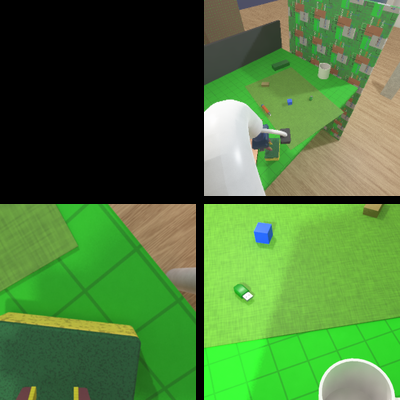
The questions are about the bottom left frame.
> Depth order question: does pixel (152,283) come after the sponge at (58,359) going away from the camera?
yes
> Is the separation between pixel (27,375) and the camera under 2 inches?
no
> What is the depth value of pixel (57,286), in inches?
6.2 inches
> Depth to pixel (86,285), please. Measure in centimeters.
15.8 centimeters
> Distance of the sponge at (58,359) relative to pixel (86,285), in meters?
0.054 meters
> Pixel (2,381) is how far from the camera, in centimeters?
13.2 centimeters
